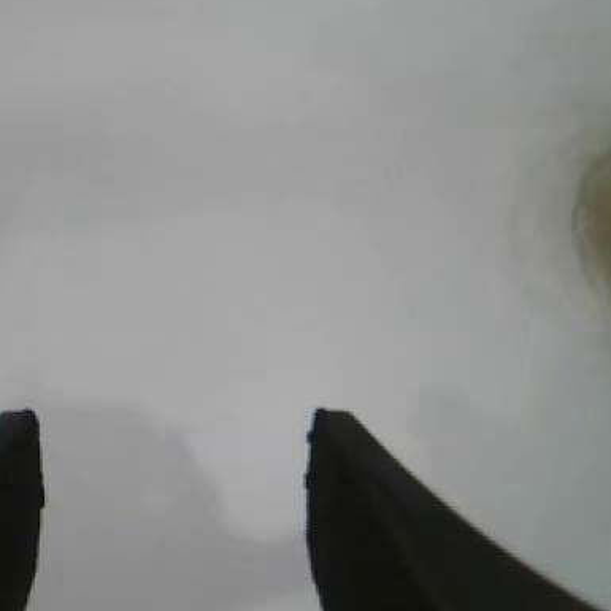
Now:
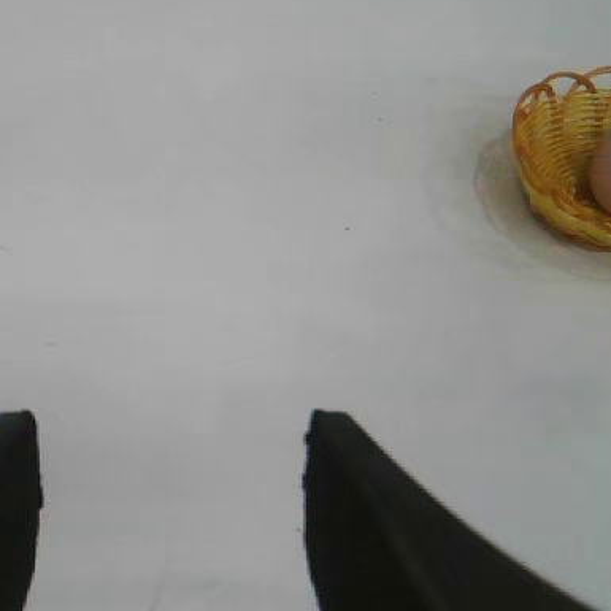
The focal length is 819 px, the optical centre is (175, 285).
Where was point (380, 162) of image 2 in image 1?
[452, 191]
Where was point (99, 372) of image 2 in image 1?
[133, 532]
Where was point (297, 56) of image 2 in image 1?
[345, 20]
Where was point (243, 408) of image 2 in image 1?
[292, 565]
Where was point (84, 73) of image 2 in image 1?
[76, 91]
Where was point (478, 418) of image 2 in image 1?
[556, 557]
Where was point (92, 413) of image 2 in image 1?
[131, 585]
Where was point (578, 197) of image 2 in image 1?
out of view
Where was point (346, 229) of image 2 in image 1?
[408, 302]
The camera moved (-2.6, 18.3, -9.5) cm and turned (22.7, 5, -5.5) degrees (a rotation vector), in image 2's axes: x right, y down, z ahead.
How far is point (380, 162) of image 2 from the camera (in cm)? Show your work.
Match in image 1: (452, 191)
Lens distortion: small
Corrected for the turn = (452, 191) rotated by (-22.7, -5, 5.5) degrees = (375, 545)
Disparity in y = 545 - 162 = 383 px
Pixels from centre = 545 - 285 = 260 px
Depth = (focal length · move down - pixels from centre · move ahead) / disparity = (819 · 18.3 - 260 · (-9.5)) / 383 = (14987.7 - (-2470)) / 383 = 17457.7 / 383 = 45.6 cm
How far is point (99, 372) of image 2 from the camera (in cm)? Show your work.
Match in image 1: (133, 532)
Lens distortion: small
Corrected for the turn = (133, 532) rotated by (-22.7, -5, 5.5) degrees = (-7, 954)
Disparity in y = 954 - 372 = 582 px
Pixels from centre = 954 - 285 = 669 px
Depth = (focal length · move down - pixels from centre · move ahead) / disparity = (819 · 18.3 - 669 · (-9.5)) / 582 = (14987.7 - (-6355.5)) / 582 = 21343.2 / 582 = 36.7 cm
